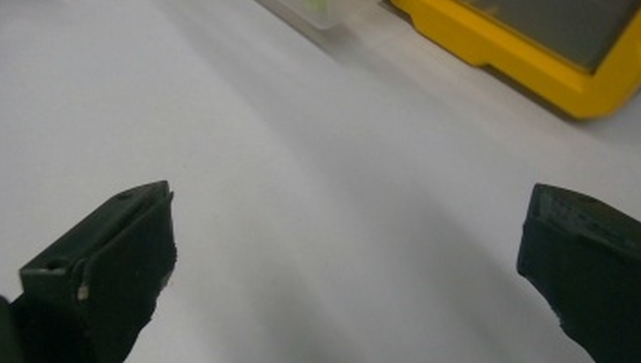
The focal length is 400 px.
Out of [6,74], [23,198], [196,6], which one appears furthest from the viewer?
[196,6]

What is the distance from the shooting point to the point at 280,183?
0.666ft

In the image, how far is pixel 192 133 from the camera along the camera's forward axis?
0.223 meters

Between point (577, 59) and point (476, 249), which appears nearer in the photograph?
point (476, 249)

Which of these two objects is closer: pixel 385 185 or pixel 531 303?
pixel 531 303

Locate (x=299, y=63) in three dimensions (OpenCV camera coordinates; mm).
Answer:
(-14, -76, 259)

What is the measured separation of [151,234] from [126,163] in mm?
158

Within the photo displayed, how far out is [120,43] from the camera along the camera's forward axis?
0.891 ft

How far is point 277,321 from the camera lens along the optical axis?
163 millimetres

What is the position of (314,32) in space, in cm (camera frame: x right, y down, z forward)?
(-0.5, -10.4, 27.8)

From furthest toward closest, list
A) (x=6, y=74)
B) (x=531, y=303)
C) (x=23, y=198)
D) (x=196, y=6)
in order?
1. (x=196, y=6)
2. (x=6, y=74)
3. (x=23, y=198)
4. (x=531, y=303)

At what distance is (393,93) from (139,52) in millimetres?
171

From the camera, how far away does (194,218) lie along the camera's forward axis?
0.626 feet

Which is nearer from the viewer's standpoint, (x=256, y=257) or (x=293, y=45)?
(x=256, y=257)

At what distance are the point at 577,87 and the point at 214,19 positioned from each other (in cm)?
23.4

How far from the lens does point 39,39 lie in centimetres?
27.4

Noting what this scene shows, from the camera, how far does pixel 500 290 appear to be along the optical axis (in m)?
0.171

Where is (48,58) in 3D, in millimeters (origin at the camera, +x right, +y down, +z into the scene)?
(-184, -84, 262)

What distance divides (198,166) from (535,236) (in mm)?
166

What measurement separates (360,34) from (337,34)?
0.015 meters

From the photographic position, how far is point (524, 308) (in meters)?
0.167

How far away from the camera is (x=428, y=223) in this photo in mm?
190

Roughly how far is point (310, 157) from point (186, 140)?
0.070 meters
